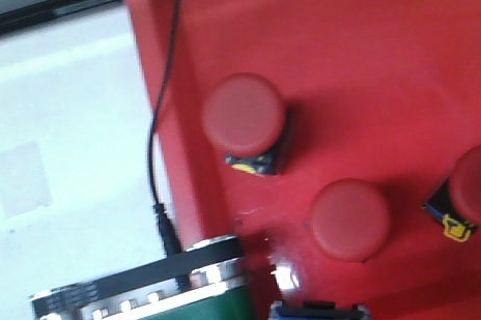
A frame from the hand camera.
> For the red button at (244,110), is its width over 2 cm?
Yep.
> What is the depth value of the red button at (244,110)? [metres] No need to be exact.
Approximately 0.24 m.
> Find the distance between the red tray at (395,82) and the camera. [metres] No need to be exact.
Approximately 0.31 m.
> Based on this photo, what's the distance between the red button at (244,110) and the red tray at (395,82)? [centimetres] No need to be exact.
Approximately 12 cm.
